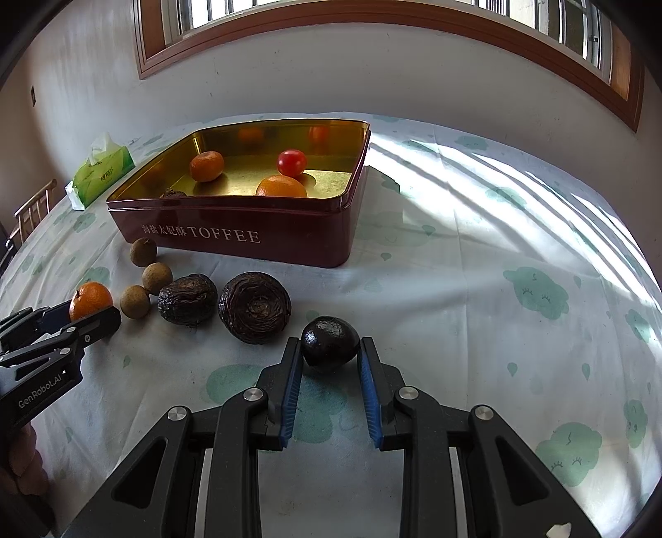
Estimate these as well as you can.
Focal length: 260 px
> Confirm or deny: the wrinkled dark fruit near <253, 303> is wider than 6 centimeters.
No.
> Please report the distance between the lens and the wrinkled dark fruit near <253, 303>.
12.3 centimeters.
